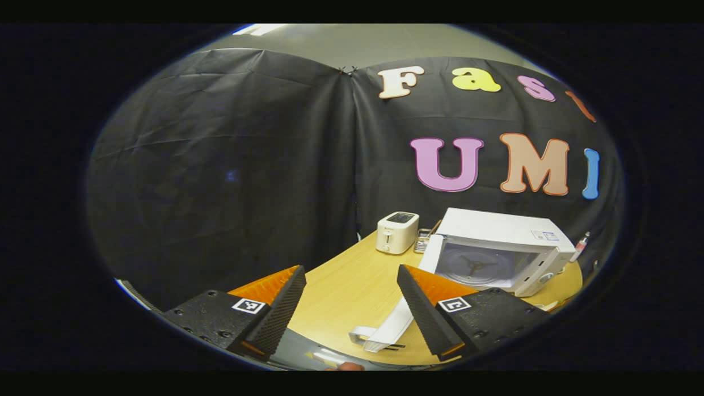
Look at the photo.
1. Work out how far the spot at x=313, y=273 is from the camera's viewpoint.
roughly 54.2 cm
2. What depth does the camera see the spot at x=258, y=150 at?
roughly 56.8 cm
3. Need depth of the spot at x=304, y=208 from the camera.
roughly 73.2 cm
